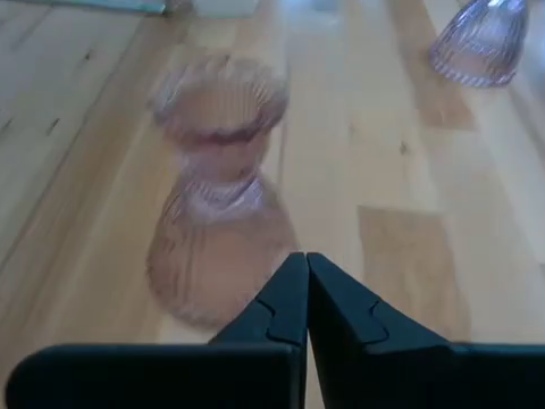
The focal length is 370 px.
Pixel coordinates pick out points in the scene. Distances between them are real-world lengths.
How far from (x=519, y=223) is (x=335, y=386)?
0.597 ft

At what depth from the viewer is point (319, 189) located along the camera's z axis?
0.686 ft

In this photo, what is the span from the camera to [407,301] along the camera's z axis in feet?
0.555

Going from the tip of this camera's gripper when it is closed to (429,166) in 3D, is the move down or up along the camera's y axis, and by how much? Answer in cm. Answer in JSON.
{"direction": "up", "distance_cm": 4.4}

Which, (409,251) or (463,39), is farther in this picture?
(463,39)

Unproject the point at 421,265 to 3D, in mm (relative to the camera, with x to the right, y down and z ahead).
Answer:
(74, 30, 182)

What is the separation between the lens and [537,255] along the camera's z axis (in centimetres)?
19.0

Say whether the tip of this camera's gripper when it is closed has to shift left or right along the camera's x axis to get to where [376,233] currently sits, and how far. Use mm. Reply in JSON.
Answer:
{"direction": "right", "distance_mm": 44}

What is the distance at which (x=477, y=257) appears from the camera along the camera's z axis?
0.187 m

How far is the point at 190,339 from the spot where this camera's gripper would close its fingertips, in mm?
71

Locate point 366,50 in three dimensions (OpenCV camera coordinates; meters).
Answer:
(0.079, -0.131, 0.312)

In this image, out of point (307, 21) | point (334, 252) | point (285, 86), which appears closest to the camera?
point (334, 252)

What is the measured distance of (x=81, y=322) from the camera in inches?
6.04

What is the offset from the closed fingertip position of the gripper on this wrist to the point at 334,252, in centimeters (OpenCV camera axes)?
(2.0, 0.4, 7.4)

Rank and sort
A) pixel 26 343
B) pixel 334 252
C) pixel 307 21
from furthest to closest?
pixel 307 21, pixel 334 252, pixel 26 343

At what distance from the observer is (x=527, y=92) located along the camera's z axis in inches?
11.28

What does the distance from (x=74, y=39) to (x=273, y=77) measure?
0.536 ft

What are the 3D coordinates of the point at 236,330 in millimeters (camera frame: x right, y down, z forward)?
(-6, 21, 62)

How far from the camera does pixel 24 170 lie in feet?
0.667

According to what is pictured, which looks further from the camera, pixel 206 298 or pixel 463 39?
pixel 463 39

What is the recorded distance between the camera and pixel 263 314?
0.224 ft

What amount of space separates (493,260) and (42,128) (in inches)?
10.57

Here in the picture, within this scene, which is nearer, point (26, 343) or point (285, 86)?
point (26, 343)

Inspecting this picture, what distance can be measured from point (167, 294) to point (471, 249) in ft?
0.505

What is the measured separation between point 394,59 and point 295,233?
0.655 feet

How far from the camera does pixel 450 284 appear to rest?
0.578ft

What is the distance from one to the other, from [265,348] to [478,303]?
170mm
